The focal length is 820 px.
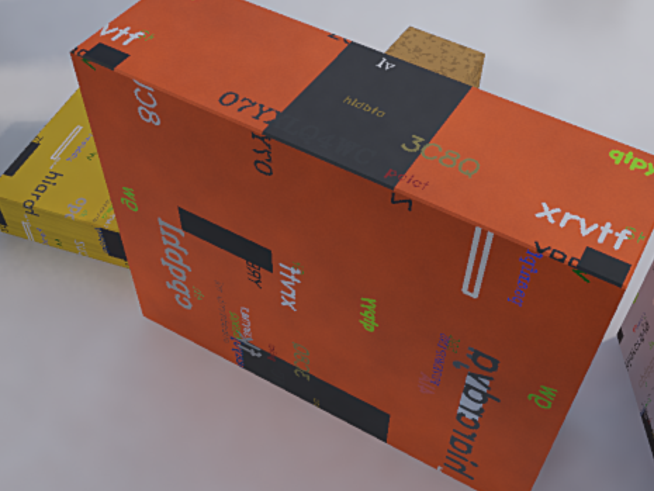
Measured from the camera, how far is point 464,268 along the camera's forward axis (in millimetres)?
256

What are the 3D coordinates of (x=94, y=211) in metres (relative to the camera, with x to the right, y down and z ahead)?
(-0.115, -0.017, 0.415)

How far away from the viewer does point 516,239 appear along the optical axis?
0.236 m

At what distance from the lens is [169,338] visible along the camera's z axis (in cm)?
40.1

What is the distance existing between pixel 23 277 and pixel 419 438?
219 millimetres

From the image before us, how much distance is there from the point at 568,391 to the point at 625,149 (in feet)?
0.268

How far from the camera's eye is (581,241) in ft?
0.774

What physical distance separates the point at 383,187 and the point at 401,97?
0.138 feet

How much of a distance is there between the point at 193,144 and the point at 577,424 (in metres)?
0.216

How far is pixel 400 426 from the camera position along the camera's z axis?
34.7cm

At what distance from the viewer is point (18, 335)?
0.402 m

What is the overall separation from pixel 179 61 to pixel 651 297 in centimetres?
22.7

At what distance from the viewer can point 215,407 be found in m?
0.377

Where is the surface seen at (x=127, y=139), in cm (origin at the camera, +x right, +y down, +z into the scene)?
(-7.4, -3.9, 31.0)

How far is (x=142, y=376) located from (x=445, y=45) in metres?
0.275

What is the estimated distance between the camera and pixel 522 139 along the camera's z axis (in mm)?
265

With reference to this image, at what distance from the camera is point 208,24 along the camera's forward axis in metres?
0.303

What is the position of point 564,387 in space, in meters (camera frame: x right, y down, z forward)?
(0.079, 0.047, 0.269)
